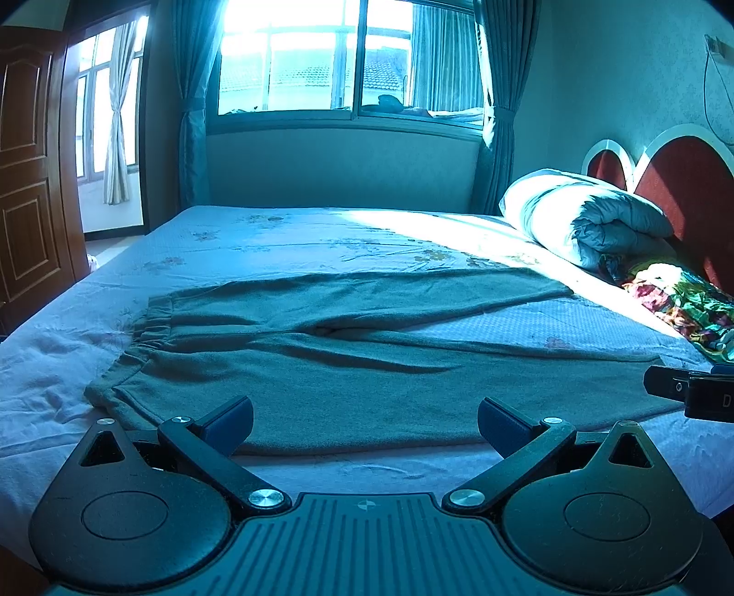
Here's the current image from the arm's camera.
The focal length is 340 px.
Question: am i right that the spot at pixel (325, 449) is further from camera than the bed sheet near (321, 239)
Write 1 for yes and 0 for no.
Answer: 0

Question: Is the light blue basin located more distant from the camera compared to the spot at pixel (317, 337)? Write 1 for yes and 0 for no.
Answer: I don't see any light blue basin in this image.

Question: Checking: how far is the spot at pixel (613, 247) from my camera right now?
Answer: 0.852 metres

Question: Camera-to-spot at pixel (349, 75) range?
Answer: 1.600 metres

